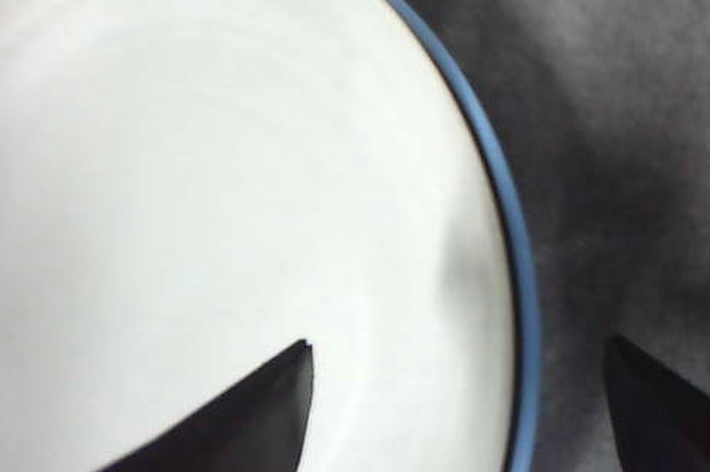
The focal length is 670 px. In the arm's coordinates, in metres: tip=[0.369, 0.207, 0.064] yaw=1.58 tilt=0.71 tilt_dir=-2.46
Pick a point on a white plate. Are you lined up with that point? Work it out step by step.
White plate: pixel (207, 187)
Where the gripper would land if it went straight down: (498, 355)
Error right in the image ≈ -0.083 m
Error up in the image ≈ 0.041 m
Image right, in the arm's axes = (cos(yaw), sin(yaw)) = (cos(1.58), sin(1.58)) = (-0.009, 1.000)
Image up, in the arm's axes = (-sin(yaw), cos(yaw)) = (-1.000, -0.009)
Move = error right × image right + error up × image up = -0.083 × (-0.009, 1.000) + 0.041 × (-1.000, -0.009) = (-0.040, -0.083) m
Goal = tip + move = (0.369, 0.207) + (-0.040, -0.083) = (0.329, 0.124) m
Distance to move = √((-0.040)² + (-0.083)²) = 0.092 m
Lined up (within 0.02 m)? 0.092 ≥ 0.02, so no
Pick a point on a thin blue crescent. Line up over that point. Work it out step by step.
Thin blue crescent: pixel (519, 291)
Where the gripper would land if it went straight down: (498, 355)
Error right in the image ≈ 0.008 m
Error up in the image ≈ 0.013 m
Image right, in the arm's axes = (cos(yaw), sin(yaw)) = (cos(1.58), sin(1.58)) = (-0.009, 1.000)
Image up, in the arm's axes = (-sin(yaw), cos(yaw)) = (-1.000, -0.009)
Move = error right × image right + error up × image up = 0.008 × (-0.009, 1.000) + 0.013 × (-1.000, -0.009) = (-0.013, 0.008) m
Goal = tip + move = (0.369, 0.207) + (-0.013, 0.008) = (0.356, 0.215) m
Distance to move = √((-0.013)² + 0.008²) = 0.015 m
Lined up before moving (within 0.02 m)? 0.015 < 0.02, so yes
